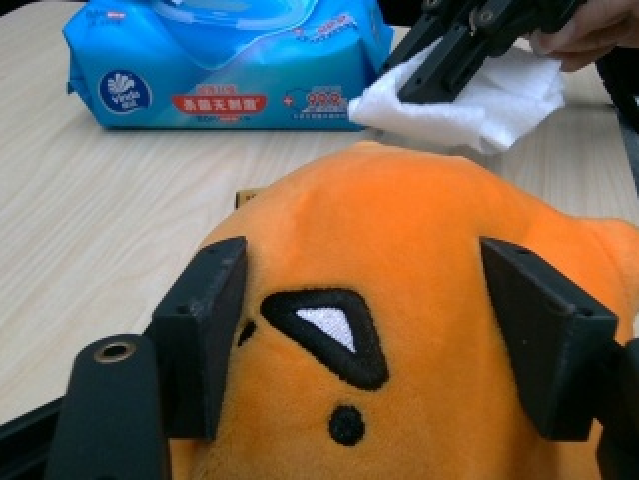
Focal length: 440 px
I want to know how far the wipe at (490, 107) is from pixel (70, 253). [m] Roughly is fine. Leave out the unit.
0.22

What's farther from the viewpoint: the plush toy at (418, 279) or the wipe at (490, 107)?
wipe

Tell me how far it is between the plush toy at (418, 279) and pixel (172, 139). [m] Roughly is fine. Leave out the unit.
0.26

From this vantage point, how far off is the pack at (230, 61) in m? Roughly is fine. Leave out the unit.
0.26

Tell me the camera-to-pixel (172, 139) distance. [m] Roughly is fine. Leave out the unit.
0.30

